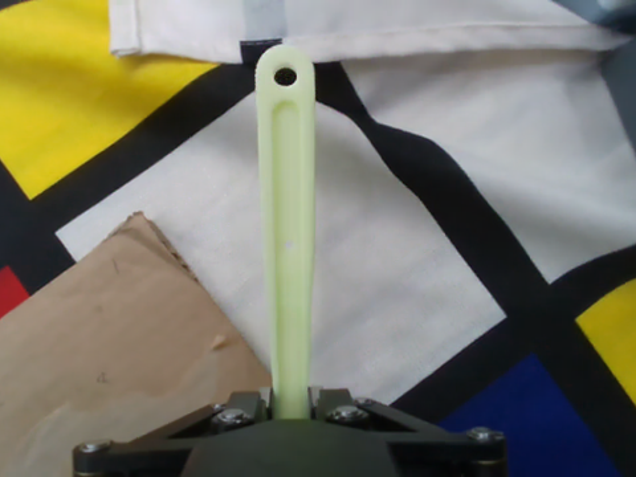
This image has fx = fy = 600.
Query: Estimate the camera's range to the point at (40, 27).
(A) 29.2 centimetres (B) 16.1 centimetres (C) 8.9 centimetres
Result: (A)
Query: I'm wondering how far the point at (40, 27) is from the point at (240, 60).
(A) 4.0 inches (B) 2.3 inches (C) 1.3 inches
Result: (A)
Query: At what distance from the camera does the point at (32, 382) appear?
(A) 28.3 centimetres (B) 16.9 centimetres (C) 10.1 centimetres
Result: (A)
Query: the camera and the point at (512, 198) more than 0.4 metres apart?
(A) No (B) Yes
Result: (A)
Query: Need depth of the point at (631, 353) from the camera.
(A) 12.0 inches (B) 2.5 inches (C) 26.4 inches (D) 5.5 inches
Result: (A)
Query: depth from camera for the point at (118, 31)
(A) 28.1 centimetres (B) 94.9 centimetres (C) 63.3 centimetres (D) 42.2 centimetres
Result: (A)
